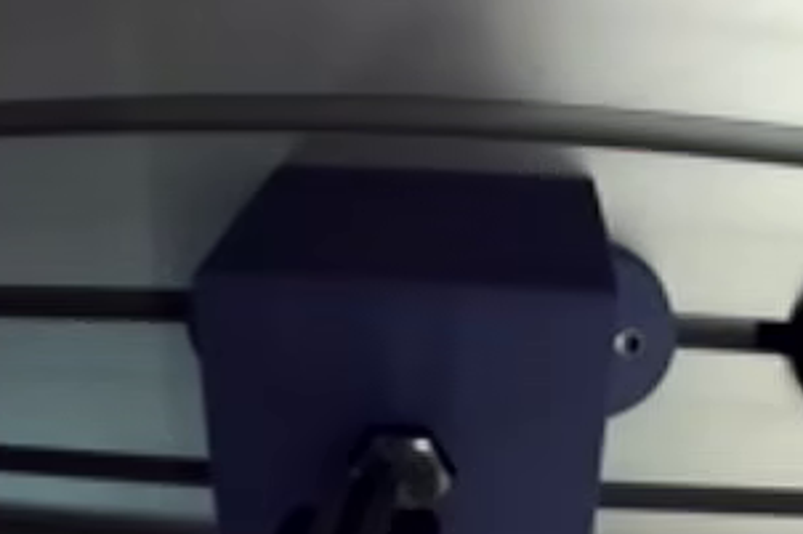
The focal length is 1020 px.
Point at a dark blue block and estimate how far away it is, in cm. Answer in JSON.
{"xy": [402, 288], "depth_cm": 17.2}
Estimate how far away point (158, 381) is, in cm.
25.6
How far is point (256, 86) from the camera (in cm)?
21.9
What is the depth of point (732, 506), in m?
0.284
